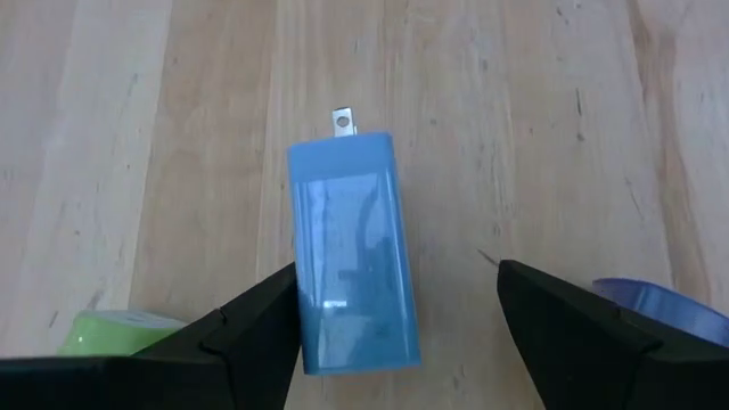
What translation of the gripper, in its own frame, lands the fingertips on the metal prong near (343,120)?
left: 1.9 cm, up: 3.9 cm, forward: 4.5 cm
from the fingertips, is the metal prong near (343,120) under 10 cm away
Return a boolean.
true
